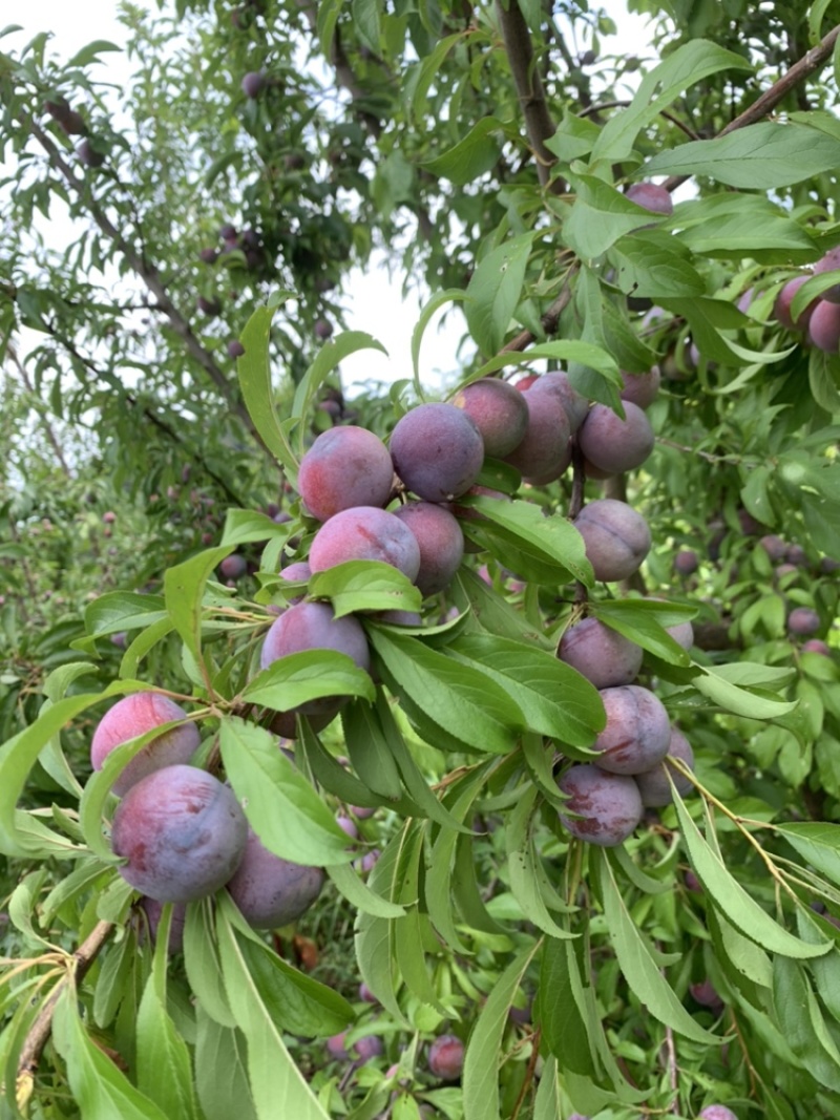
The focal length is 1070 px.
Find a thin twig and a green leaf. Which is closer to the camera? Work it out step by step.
Thin twig: at (49, 1007), depth ≈ 35.0 cm
Green leaf: at (644, 964), depth ≈ 43.9 cm
Comparison: 35.0 < 43.9
Closer: thin twig
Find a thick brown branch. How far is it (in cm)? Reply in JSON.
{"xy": [148, 281], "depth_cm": 120.6}
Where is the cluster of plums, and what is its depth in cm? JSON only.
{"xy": [189, 824], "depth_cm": 33.5}
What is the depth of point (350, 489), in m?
0.415
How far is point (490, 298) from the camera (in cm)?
48.8
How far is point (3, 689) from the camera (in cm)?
89.2
